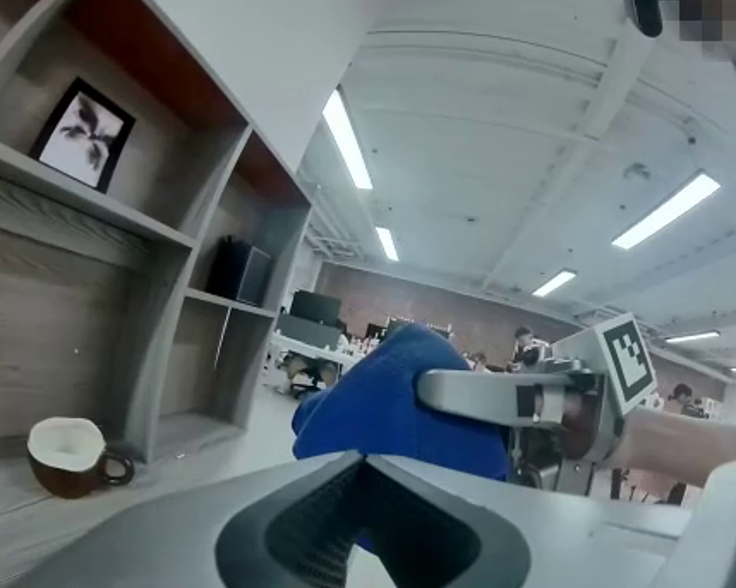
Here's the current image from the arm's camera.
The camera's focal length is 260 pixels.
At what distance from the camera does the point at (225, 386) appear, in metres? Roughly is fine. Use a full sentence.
The point at (225, 386) sits 0.54 metres from the camera.

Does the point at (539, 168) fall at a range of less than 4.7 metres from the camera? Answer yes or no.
yes

